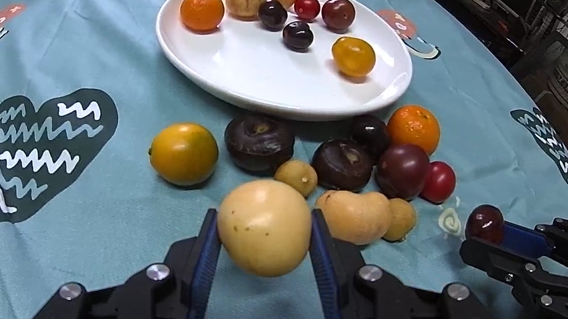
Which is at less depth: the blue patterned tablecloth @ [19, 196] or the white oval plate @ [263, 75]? the blue patterned tablecloth
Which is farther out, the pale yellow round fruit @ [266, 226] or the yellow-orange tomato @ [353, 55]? the yellow-orange tomato
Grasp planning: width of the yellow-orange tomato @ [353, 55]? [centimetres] 4.3 centimetres
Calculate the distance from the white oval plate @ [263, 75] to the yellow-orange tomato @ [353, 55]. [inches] 3.3 inches
